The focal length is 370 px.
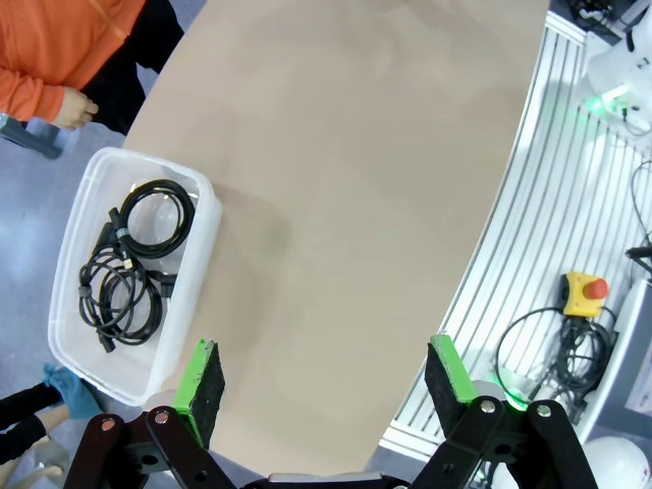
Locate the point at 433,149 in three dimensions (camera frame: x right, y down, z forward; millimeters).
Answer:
(162, -152, 517)

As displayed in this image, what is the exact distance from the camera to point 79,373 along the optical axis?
43.8 cm

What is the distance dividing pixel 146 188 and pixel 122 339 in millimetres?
242

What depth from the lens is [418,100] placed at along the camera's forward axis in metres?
0.521

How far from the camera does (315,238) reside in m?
0.530

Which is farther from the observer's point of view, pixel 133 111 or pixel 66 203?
pixel 66 203

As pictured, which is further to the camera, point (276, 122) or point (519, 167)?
point (519, 167)

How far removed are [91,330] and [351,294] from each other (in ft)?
1.421

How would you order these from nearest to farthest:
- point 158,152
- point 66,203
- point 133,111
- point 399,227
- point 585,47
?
point 399,227
point 158,152
point 585,47
point 133,111
point 66,203

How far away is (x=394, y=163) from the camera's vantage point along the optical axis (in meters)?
0.522

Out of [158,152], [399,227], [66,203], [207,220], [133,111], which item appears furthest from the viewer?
[66,203]

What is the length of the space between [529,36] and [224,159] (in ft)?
1.881

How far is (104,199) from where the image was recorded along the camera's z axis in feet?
1.613

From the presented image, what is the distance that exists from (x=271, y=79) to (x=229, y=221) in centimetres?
23.6

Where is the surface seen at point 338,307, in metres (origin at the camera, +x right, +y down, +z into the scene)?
(0.021, 0.079, 0.524)

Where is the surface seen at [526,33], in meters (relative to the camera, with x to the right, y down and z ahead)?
(0.360, -0.390, 0.506)

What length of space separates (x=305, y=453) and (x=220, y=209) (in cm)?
40.0

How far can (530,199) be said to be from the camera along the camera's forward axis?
25.19 inches

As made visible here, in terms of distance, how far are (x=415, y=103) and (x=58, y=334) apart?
65.3cm

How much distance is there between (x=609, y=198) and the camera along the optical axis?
623mm

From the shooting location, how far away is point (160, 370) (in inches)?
17.12

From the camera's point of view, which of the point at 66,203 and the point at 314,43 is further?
the point at 66,203

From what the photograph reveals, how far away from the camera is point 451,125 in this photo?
1.691 feet
